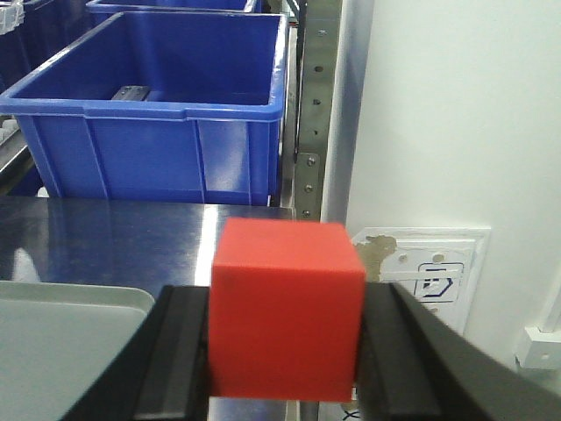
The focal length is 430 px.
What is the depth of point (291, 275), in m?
0.09
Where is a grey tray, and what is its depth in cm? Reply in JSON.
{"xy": [63, 332], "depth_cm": 37.5}
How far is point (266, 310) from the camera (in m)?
0.09
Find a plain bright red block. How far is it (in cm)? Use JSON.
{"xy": [287, 288], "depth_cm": 8.9}
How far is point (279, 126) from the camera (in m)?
0.56
